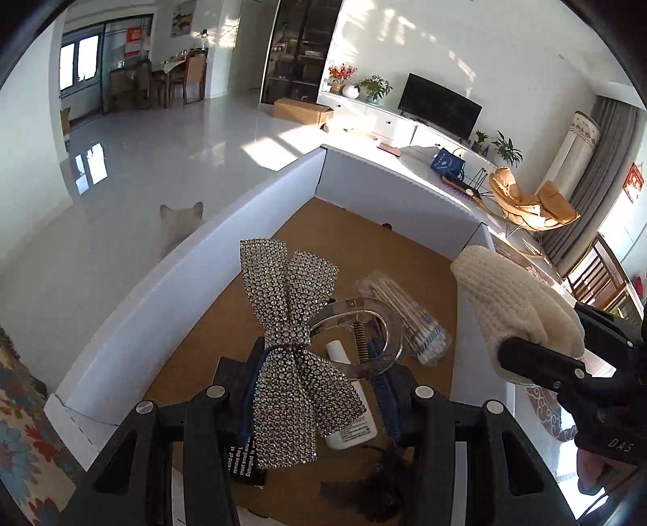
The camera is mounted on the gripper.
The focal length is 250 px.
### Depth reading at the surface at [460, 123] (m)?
approx. 2.0 metres

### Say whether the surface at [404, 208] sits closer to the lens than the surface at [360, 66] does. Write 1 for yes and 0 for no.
1

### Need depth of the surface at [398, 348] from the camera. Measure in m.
approx. 0.1 metres

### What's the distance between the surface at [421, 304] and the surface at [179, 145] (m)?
approx. 2.4 metres

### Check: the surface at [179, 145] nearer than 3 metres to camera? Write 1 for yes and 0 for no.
1

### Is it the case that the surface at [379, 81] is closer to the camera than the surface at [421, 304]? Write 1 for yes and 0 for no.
0

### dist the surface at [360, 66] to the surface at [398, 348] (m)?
approx. 3.2 metres

